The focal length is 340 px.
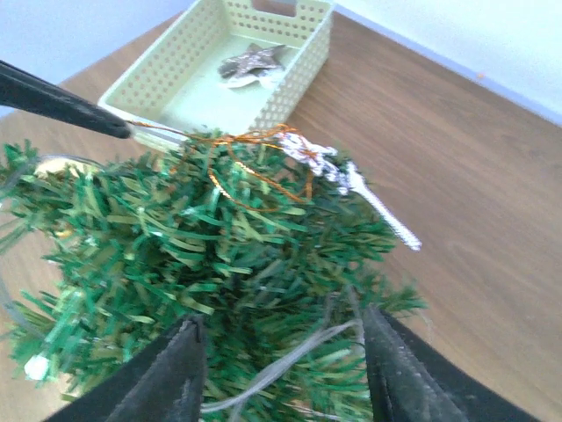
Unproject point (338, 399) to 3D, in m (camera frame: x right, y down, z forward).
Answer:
(0.027, 0.089, 0.162)

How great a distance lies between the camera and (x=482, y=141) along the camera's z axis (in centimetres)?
43.3

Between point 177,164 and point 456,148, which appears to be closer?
point 177,164

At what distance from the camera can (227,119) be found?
502 millimetres

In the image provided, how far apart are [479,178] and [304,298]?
0.328 metres

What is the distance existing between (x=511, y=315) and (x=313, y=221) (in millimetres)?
277

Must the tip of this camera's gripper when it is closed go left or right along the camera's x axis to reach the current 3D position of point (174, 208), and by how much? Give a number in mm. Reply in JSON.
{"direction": "left", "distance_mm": 37}

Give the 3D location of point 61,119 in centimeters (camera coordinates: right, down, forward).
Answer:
(-6.9, -2.9, 10.7)

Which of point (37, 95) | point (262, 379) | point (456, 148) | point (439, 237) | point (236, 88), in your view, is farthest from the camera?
point (236, 88)

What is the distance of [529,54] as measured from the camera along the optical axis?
17.45 inches

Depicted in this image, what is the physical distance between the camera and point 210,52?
576 millimetres

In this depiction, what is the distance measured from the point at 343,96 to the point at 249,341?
41.4 centimetres

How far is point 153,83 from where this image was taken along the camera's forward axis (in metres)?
0.496

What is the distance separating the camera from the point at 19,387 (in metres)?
0.358

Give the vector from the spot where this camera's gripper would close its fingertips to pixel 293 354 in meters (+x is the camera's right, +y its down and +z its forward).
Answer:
(0.004, 0.030, 0.056)

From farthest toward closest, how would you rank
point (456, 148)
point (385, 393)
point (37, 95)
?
point (456, 148) → point (37, 95) → point (385, 393)

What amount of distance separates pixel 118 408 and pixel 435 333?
1.126 ft

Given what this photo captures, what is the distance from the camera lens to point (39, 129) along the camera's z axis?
55.0 centimetres

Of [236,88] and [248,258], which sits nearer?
[248,258]

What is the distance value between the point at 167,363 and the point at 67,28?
736 mm

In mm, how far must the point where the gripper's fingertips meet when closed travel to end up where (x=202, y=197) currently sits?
54

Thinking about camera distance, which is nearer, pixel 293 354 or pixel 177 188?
pixel 177 188

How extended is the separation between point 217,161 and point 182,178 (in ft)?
0.045

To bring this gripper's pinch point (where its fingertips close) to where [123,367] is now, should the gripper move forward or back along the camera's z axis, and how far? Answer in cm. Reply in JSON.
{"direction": "back", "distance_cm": 3.3}

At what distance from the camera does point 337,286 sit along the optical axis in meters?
0.192

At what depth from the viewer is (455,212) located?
1.285ft

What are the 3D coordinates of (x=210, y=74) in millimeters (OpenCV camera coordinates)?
(-117, -223, 554)
